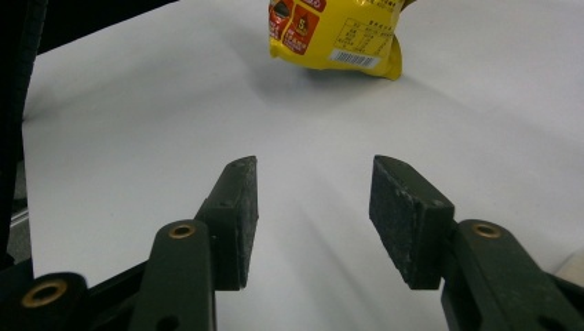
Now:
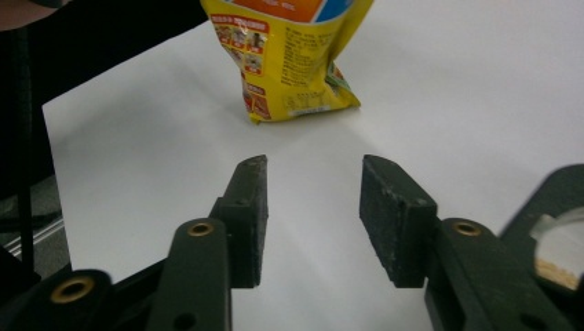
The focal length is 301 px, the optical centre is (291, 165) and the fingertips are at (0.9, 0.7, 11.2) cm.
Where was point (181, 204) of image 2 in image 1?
[173, 190]
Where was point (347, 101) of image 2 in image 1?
[389, 67]
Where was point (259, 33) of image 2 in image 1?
out of view
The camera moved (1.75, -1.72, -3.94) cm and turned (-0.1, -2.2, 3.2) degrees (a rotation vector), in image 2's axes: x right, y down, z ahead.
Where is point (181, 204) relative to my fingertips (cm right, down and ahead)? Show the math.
Match in image 1: (173, 190)
Lens distortion: small
With the camera's turn undone = (173, 190) rotated by (0.1, 2.2, -3.2) degrees = (188, 195)
Disparity in y = 195 − 204 = -9 px, too small to triangulate
Estimated depth ≈ 23.7 cm
Right of the camera = (x − centre x) × depth / focal length = (181 − 291) × 23.7 / 301 = -8.7 cm
Down from the camera = (y − centre y) × depth / focal length = (204 − 165) × 23.7 / 301 = 3.1 cm
Offset = (right, down, depth) − fingertips = (-8.7, 3.1, 23.7) − (0.9, 0.7, 11.2) = (-9.6, 2.4, 12.5) cm
Between the fingers? no
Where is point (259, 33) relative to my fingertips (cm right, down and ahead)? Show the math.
Match in image 1: out of view, so can't triangulate
Estimated depth ≈ 20.4 cm
Right of the camera = (x − centre x) × depth / focal length = (259 − 291) × 20.4 / 301 = -2.2 cm
Down from the camera = (y − centre y) × depth / focal length = (33 − 165) × 20.4 / 301 = -8.9 cm
Offset = (right, down, depth) − fingertips = (-2.2, -8.9, 20.4) − (0.9, 0.7, 11.2) = (-3.1, -9.6, 9.2) cm
Between the fingers? no
